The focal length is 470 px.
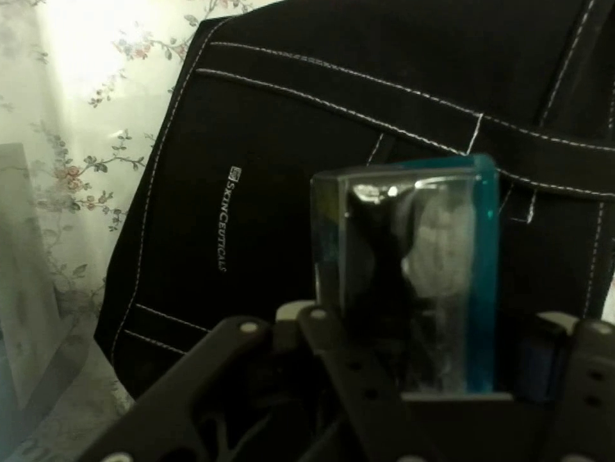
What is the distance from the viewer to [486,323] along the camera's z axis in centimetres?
12.7

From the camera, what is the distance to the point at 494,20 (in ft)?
0.828

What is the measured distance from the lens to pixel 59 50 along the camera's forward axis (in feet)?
1.351

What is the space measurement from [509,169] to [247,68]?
7.40 inches

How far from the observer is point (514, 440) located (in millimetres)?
85

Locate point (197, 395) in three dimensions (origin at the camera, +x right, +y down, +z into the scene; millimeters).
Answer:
(-22, 32, 92)

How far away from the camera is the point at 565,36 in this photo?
23.0cm

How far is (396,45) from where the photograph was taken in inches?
11.27

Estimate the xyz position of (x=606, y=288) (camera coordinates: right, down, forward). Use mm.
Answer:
(179, 34, 283)

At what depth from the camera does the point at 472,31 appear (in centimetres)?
26.0

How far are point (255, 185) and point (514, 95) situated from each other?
17.0cm

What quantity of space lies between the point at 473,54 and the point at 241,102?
156 mm

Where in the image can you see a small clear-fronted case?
(414, 256)

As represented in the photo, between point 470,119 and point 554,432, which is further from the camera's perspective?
point 470,119

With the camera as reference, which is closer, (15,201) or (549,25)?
(549,25)

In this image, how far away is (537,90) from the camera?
0.806 feet

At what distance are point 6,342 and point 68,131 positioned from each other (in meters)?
0.227
